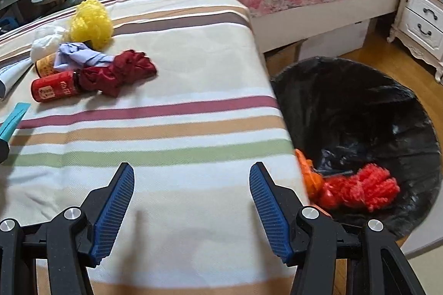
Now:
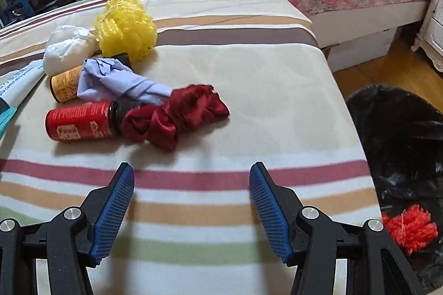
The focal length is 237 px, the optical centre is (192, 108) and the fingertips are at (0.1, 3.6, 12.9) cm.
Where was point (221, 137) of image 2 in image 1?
[150, 86]
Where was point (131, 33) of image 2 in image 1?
[93, 25]
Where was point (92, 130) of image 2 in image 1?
[62, 88]
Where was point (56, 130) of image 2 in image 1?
[38, 92]
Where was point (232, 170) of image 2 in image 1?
[154, 105]
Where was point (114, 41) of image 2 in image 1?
[81, 32]
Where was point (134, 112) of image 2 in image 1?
[88, 69]
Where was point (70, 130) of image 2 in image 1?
[47, 90]
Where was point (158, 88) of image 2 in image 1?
[108, 58]
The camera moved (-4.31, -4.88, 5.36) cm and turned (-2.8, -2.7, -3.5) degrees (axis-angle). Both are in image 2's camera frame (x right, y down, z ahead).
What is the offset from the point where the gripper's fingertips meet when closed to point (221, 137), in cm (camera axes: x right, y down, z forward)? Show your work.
Match in image 1: (150, 86)
Lens distortion: small
Corrected for the turn = (150, 86) rotated by (2.8, 2.7, 3.5) degrees = (163, 72)
Parallax in y = 72 - 137 = -65 px
Pixels from centre = 72 - 108 = -36 px
Depth = (focal length * move down - pixels from centre * move ahead) / parallax = (237 * (-4.88) - (-36) * 5.36) / (-65) = (-1156.56 - (-192.96)) / (-65) = -963.6 / (-65) = 14.8 cm
Right of the camera = (x - centre x) * depth / focal length = (221 - 192) * 14.8 / 237 = 1.8 cm
Down from the camera = (y - centre y) * depth / focal length = (137 - 108) * 14.8 / 237 = 1.8 cm
Offset = (right, down, depth) - fingertips = (1.8, 1.8, 14.8) - (0.1, 3.6, 12.9) = (1.7, -1.8, 1.9) cm
If I closed now, would that point be between the fingertips? no
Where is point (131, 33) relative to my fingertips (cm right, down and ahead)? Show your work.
Match in image 1: (93, 25)
Lens distortion: too large to triangulate
Depth ~ 17.8 cm
Right of the camera ~ -4.9 cm
Down from the camera ~ -6.0 cm
Offset = (right, down, depth) - fingertips = (-4.9, -6.0, 17.8) - (0.1, 3.6, 12.9) = (-5.0, -9.6, 4.9) cm
If I closed now, would that point be between the fingertips? no
